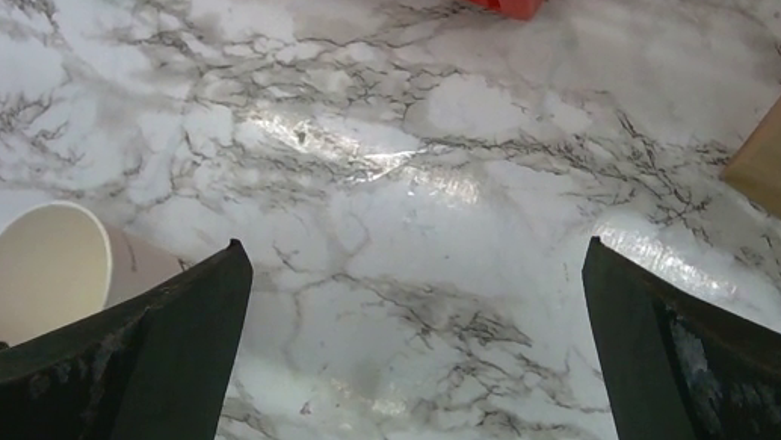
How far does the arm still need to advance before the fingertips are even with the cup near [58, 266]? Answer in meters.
about 0.100 m
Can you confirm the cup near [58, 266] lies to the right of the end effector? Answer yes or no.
no
